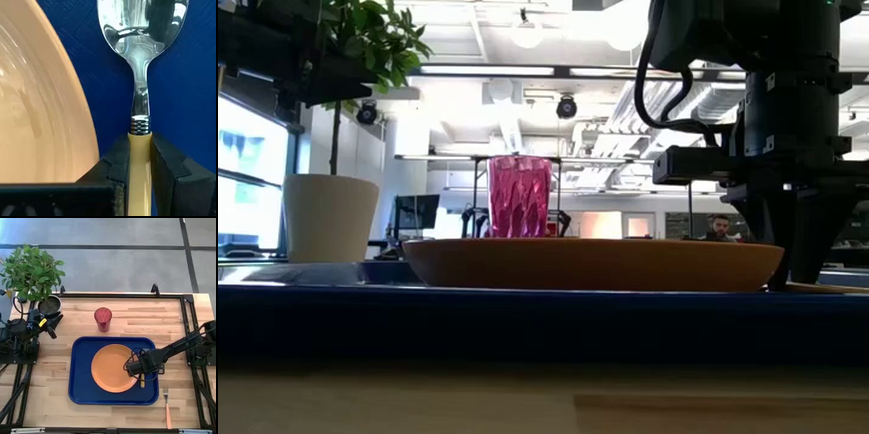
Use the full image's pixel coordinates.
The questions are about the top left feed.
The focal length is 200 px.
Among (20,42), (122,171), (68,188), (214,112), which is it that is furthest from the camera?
(214,112)

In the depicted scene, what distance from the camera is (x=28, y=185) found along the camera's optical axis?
0.120 ft

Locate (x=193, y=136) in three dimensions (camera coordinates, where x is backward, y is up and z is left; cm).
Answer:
(-11.6, -1.7, -5.2)

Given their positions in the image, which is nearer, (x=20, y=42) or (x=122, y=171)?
(x=122, y=171)

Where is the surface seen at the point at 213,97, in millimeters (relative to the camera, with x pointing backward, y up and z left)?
(-108, 6, -60)

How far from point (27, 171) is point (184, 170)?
3.32 inches

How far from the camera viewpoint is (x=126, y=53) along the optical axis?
0.301 ft

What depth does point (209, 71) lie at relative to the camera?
0.337 ft

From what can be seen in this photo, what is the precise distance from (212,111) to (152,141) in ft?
0.148

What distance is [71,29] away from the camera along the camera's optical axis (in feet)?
0.331

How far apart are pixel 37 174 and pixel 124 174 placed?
68 mm

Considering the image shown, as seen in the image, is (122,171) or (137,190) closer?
(122,171)

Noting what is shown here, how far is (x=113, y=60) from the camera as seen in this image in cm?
10.2

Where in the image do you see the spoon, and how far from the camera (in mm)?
[140, 90], 97 mm

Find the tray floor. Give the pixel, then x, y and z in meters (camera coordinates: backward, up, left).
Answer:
(206, 90), at (-0.107, 0.010, -0.055)

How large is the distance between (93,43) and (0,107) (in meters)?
0.056

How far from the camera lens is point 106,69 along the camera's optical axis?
0.104 m

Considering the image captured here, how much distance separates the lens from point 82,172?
10.9 centimetres

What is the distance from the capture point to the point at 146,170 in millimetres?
102
